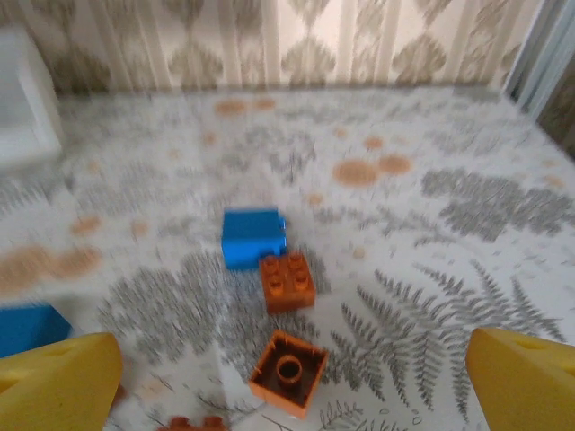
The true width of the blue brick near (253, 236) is 4.3 cm.
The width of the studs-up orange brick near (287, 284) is 3.1 cm.
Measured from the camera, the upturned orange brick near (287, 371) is 18.7 cm away.
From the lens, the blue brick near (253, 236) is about 23.4 cm away.
